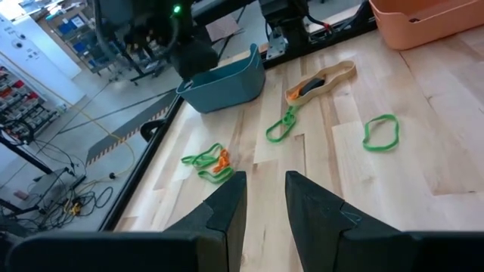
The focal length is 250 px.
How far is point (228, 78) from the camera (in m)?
0.507
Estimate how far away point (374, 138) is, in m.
0.333
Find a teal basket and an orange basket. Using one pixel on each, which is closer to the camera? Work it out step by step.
Teal basket: at (228, 86), depth ~ 52.6 cm
Orange basket: at (416, 22), depth ~ 39.4 cm
Depths: 39.4 < 52.6
Closer: orange basket
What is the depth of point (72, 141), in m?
3.894
